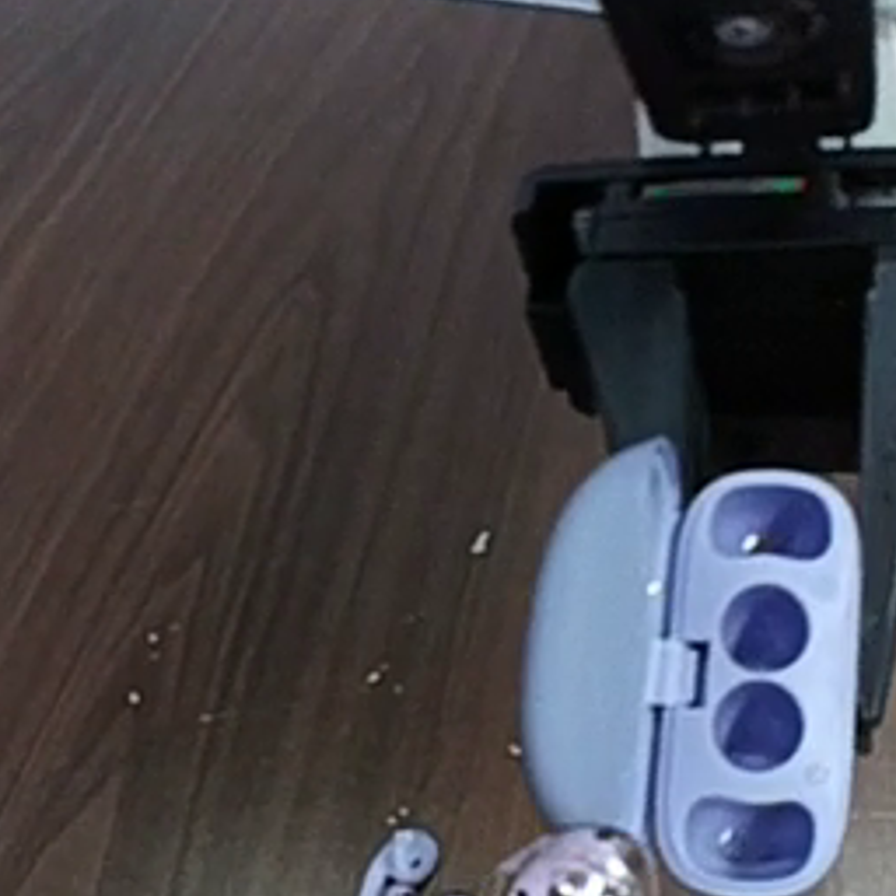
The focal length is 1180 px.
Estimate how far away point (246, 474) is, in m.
0.414
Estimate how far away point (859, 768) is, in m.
0.338
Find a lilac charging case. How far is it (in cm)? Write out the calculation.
Location: (691, 649)
Endpoints: (674, 874), (709, 487)
Size in the image = √((709 − 674)² + (874 − 487)²) = 389 px
Real size ≈ 5.7 cm
Depth = focal length × real size / size in the image = 1180 × 5.7 / 389 = 17.3 cm
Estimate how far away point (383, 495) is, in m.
0.408
